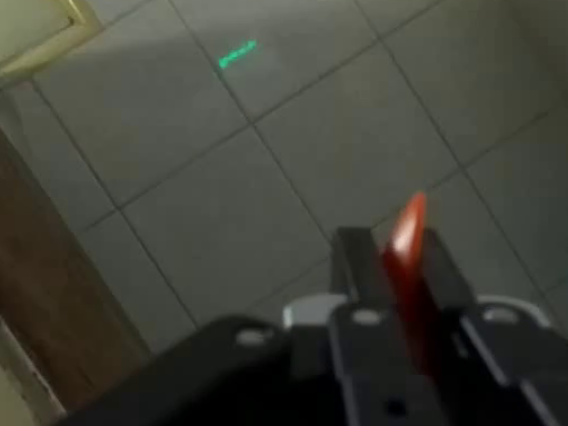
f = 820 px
the marker at 405,248 depth (from camera): 15.9 centimeters
nearer of the point at 350,249 and the point at 41,357: the point at 350,249
the point at 494,43 range from camera: 58.0 centimeters
